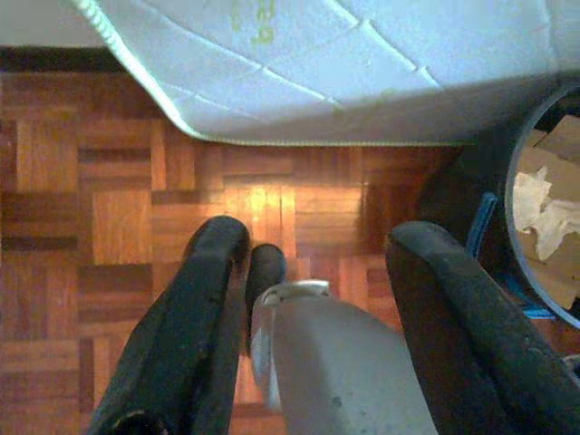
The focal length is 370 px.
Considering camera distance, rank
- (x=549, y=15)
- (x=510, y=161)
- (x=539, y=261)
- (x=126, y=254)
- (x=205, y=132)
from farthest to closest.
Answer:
(x=126, y=254), (x=205, y=132), (x=539, y=261), (x=510, y=161), (x=549, y=15)

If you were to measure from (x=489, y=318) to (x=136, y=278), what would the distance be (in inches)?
25.92

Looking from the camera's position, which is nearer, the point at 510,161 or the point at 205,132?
the point at 510,161

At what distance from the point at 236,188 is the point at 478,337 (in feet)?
1.970

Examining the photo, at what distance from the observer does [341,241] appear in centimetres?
65.3

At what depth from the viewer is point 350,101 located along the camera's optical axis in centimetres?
43.3

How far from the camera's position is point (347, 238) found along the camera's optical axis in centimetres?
65.3

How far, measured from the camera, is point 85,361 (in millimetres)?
633

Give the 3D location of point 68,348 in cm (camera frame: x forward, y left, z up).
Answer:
(63.1, 38.5, -22.2)

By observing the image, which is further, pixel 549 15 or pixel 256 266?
pixel 256 266

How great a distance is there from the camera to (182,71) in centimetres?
35.5

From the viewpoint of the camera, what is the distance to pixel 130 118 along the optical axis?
632 mm

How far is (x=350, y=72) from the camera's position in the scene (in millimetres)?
361

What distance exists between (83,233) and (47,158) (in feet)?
0.473

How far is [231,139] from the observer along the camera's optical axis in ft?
1.980

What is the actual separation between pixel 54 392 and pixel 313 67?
2.219 ft

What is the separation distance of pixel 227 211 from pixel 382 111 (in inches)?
12.42

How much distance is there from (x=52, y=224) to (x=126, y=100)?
25.0 cm

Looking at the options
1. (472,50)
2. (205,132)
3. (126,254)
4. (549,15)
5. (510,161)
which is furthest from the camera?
(126,254)

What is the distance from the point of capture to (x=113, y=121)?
0.631 metres

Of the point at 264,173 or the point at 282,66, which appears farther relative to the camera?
the point at 264,173

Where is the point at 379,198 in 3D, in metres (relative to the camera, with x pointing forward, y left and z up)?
(0.657, -0.157, 0.039)

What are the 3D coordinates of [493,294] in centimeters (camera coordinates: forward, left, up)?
(6.7, -3.7, -1.4)
